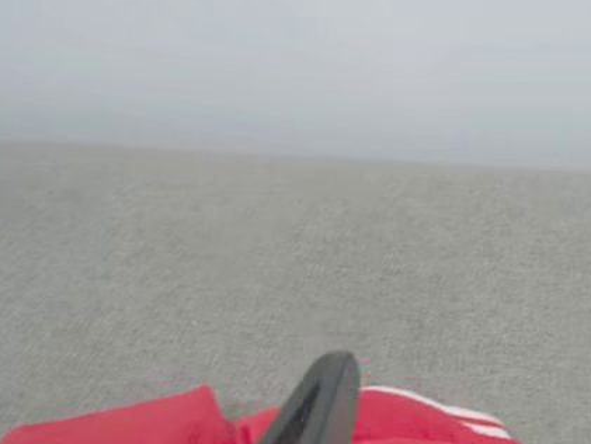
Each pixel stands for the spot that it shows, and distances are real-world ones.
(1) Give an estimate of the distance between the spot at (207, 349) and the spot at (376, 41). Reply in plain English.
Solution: About 12.8 inches.
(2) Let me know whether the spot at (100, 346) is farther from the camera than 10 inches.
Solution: Yes
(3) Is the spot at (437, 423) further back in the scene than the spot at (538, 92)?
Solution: No
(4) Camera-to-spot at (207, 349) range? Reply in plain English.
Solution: 14.0 inches or so.
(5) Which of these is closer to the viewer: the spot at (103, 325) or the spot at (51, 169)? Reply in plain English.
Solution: The spot at (103, 325) is the nearer one.
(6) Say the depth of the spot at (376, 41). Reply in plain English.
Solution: That's 22.8 inches.
